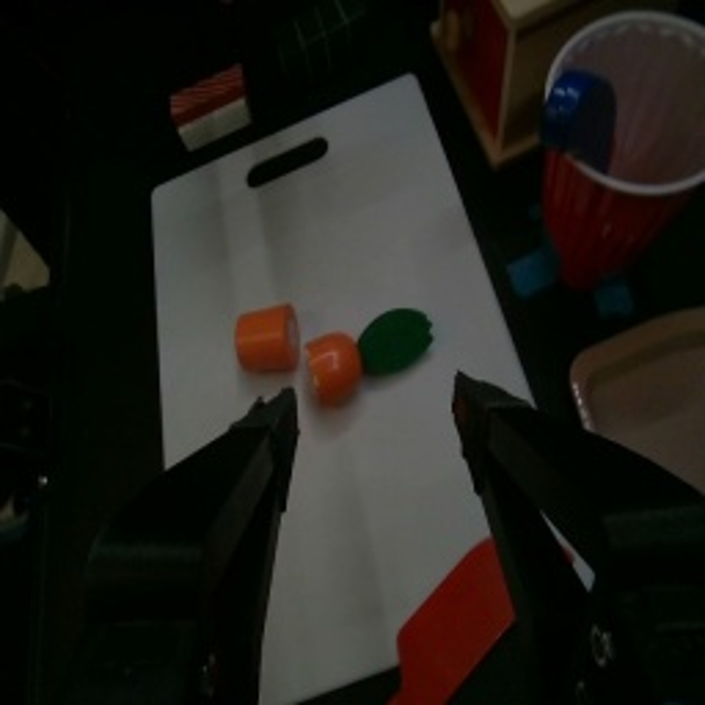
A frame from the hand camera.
Give a pixel on a carrot, and its distance along the optical axis in inches.
(x=326, y=351), 11.9 in

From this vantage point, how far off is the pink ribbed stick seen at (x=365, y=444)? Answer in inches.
pink ribbed stick not visible

